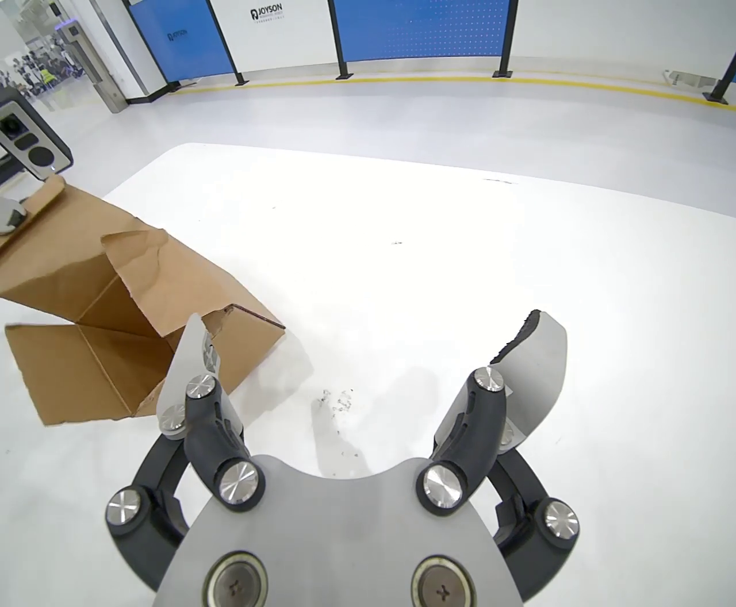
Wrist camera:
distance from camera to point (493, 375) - 7.5 cm
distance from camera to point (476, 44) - 184.3 cm
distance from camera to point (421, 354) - 21.1 cm
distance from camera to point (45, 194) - 15.9 cm
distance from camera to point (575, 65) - 164.1 cm
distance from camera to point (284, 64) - 272.5 cm
